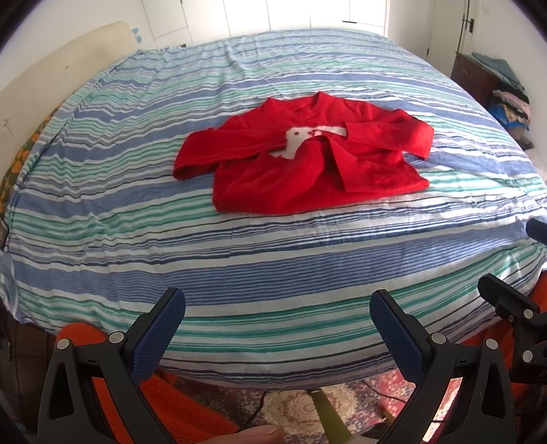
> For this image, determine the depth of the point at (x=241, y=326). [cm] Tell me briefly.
Somewhere near 24.2 cm.
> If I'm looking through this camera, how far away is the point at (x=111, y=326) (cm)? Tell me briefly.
Close to 23.0 cm.
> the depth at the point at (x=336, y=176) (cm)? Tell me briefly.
It's about 34.0 cm away.
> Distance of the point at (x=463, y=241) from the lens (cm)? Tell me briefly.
Approximately 25.3 cm.
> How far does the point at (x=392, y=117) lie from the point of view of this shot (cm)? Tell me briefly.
The camera is 42.6 cm from the point at (x=392, y=117).
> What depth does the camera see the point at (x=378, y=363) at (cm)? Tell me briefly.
19.2 cm.
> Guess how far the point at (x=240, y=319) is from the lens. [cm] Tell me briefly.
It's about 24.8 cm away.
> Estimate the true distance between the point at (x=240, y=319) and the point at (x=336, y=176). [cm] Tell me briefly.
They're about 25.3 cm apart.
